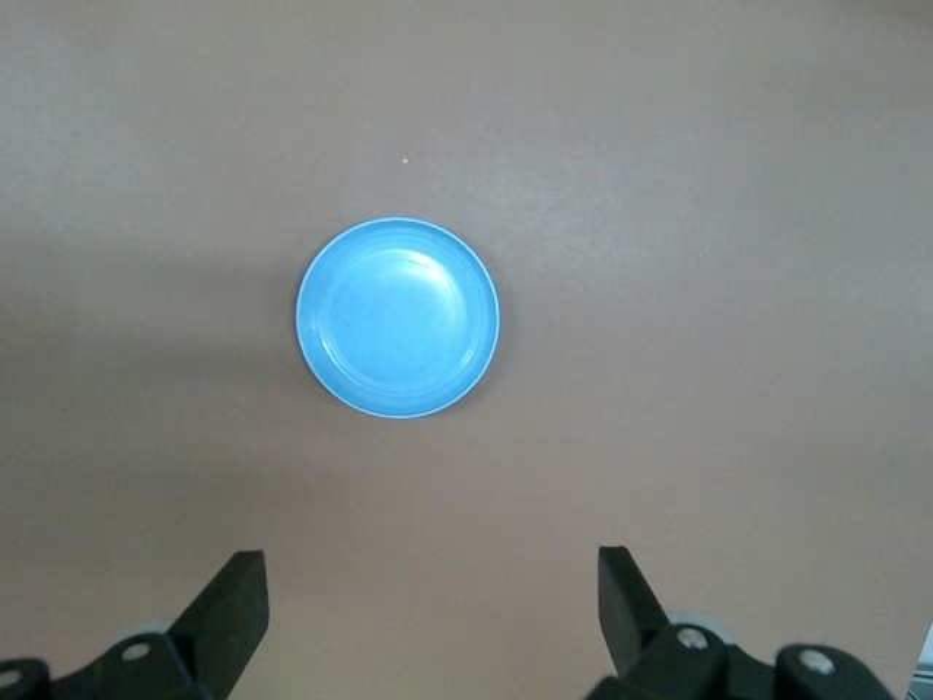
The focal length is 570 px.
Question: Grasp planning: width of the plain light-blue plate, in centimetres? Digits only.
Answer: 19.9

